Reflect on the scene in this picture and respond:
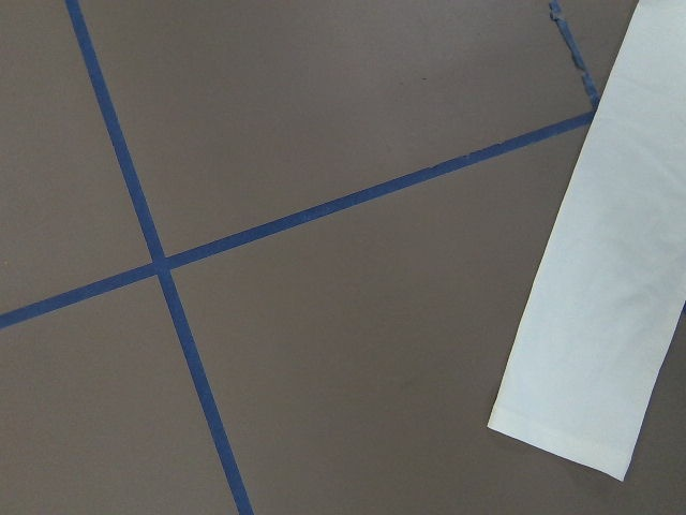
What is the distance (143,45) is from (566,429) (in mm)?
466

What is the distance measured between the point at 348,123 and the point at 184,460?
0.295 m

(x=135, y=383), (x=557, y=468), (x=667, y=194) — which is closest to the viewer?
(x=135, y=383)

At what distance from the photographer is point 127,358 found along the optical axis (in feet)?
1.235

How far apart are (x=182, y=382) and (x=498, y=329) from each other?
25.4cm

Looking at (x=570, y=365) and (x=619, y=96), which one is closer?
(x=570, y=365)

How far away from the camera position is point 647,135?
0.444m

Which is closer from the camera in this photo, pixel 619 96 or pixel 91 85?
pixel 91 85

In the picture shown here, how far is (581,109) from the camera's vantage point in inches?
17.45

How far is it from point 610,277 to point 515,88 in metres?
0.183

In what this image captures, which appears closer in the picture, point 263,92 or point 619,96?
point 263,92

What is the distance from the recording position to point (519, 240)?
421 mm

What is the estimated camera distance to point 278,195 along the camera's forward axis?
405 mm

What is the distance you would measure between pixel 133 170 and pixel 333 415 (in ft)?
0.819

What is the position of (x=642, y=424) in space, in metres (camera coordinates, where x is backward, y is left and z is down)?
(-0.411, -0.247, 0.136)

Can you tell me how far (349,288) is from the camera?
401 mm

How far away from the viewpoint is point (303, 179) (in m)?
0.409

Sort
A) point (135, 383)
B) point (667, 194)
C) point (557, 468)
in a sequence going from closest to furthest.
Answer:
point (135, 383)
point (557, 468)
point (667, 194)

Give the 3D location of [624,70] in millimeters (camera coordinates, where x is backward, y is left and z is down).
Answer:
(-452, -256, -173)

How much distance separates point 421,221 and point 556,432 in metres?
0.202

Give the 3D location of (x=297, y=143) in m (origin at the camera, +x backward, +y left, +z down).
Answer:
(-0.412, 0.038, -0.097)

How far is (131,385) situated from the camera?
1.229 ft

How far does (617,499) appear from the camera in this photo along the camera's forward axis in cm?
40.1
